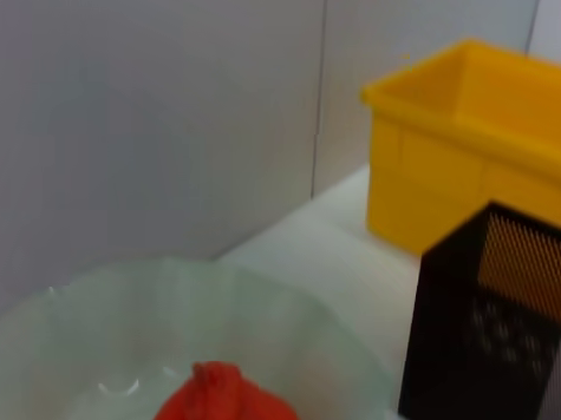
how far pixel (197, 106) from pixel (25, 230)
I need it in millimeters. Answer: 129 millimetres
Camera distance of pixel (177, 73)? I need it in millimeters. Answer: 416 millimetres
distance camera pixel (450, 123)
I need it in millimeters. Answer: 451 millimetres
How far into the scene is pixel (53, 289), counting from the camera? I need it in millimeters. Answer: 389 millimetres
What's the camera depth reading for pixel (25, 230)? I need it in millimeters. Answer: 375 millimetres
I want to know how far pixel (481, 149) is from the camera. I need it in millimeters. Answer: 446 millimetres
